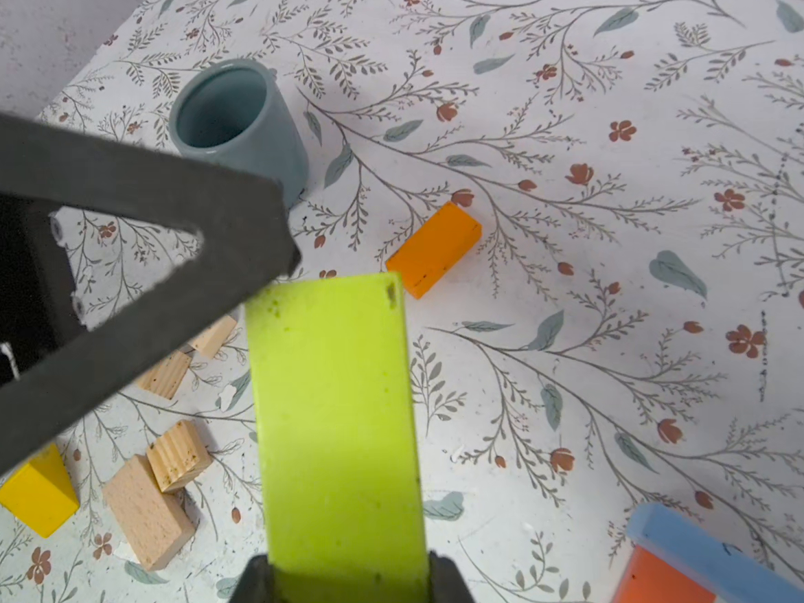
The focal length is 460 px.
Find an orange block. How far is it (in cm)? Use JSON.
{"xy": [434, 248], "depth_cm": 28.7}
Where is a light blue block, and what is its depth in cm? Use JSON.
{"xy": [732, 577], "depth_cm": 17.0}
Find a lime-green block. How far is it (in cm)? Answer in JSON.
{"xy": [334, 448], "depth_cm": 8.4}
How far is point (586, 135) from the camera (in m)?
0.305
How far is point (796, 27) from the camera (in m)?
0.294
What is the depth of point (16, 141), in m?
0.067
